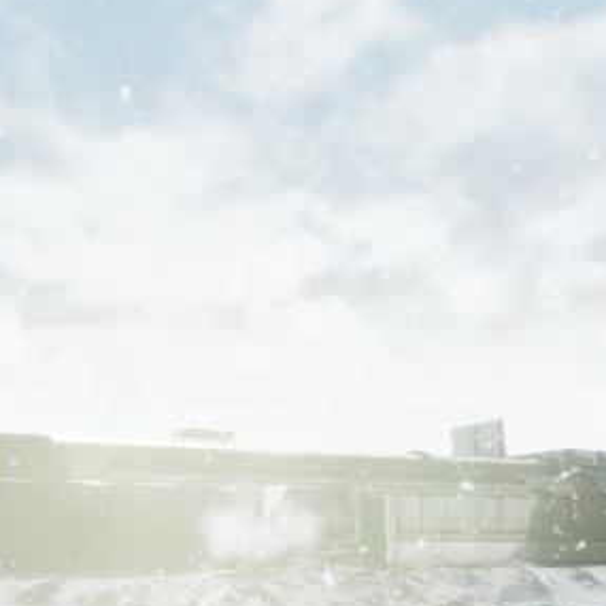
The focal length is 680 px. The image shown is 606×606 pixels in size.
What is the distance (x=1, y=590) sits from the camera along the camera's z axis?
14.0 m

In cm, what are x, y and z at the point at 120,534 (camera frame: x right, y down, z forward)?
(-564, 722, 1961)

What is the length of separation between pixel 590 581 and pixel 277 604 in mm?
12079

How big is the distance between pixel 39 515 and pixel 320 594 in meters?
8.57

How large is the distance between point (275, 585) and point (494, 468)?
16.5 meters

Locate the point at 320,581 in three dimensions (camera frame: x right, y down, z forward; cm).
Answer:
(51, 783, 1817)

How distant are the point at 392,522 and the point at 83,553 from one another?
1152 cm

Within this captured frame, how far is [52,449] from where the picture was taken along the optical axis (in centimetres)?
2167

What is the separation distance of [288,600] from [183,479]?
6.51 m

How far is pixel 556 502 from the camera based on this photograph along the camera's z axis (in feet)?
94.3

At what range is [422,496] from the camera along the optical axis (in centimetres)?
2562

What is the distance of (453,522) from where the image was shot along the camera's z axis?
25994 mm

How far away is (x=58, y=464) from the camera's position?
20139 mm

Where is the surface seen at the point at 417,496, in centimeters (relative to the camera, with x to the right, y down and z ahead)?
(422, 740, 2553)

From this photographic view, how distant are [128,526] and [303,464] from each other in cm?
823

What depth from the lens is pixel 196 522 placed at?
21.0 m

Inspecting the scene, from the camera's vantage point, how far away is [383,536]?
963 inches

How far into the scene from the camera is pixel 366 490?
24.7 m
